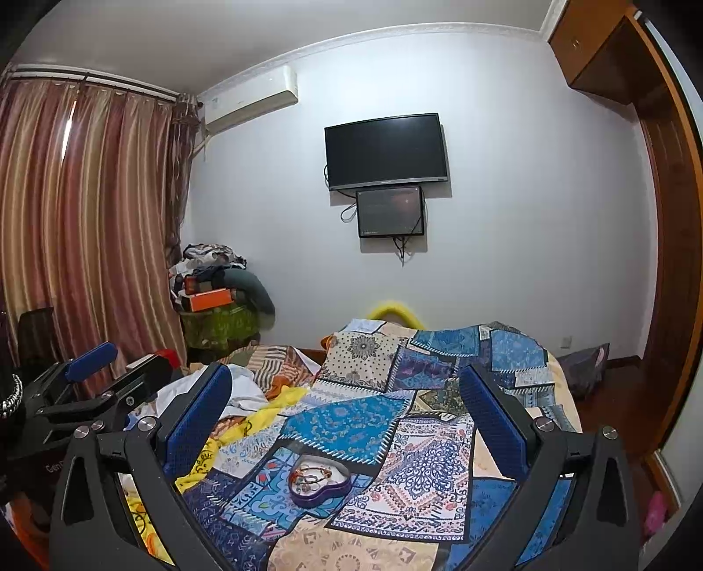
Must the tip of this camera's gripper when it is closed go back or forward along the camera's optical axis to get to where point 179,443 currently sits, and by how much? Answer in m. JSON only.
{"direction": "back", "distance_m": 0.062}

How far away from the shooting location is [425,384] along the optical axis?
2.250 feet

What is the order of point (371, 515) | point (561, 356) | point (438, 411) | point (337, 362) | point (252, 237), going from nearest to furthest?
point (371, 515) → point (438, 411) → point (337, 362) → point (561, 356) → point (252, 237)

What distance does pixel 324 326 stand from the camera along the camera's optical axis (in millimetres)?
1907

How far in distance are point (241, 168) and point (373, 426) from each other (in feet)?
6.736

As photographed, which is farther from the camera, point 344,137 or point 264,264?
point 264,264

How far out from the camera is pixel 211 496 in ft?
1.119

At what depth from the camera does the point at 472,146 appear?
4.425 ft

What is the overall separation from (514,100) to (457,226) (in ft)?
3.310

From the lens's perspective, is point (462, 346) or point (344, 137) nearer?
point (462, 346)

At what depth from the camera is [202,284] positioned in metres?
1.642

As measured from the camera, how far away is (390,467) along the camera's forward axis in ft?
1.298

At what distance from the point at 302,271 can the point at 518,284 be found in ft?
4.713

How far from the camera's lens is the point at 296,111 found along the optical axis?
5.438ft

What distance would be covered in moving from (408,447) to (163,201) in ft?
7.578

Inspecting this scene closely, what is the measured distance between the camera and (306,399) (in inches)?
30.09

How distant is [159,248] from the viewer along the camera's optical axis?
5.607 ft

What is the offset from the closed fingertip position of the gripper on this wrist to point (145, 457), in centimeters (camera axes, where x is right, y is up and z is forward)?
(-5.7, -1.1, -7.9)

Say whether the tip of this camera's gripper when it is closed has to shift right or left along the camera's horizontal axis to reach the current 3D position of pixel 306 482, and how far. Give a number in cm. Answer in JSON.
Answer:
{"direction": "left", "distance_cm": 5.9}

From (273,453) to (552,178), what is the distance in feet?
6.277

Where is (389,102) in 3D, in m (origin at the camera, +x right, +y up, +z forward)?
(0.304, 1.230, 1.449)

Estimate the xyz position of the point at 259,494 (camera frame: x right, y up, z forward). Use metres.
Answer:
(-0.139, -0.340, 0.344)

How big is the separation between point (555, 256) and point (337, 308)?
150.6cm

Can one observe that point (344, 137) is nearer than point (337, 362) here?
No

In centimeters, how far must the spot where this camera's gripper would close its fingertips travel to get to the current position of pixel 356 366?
73.4

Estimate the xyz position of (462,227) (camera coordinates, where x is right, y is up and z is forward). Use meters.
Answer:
(0.715, 0.376, 1.482)

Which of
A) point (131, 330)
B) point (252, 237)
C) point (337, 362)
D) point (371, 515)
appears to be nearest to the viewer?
point (371, 515)
